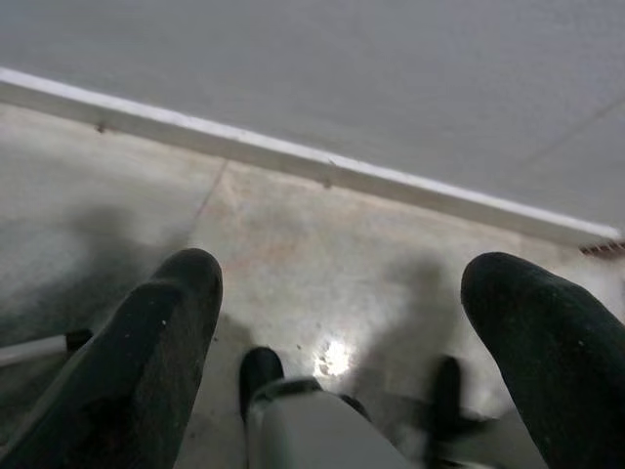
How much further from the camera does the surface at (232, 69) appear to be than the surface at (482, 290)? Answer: 14.2 in.
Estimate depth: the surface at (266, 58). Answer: 16.6 in.
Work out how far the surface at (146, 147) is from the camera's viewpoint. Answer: 25.9 in.
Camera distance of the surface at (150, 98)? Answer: 21.8 in.
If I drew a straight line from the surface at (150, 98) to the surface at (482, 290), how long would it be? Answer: 22.4 in.
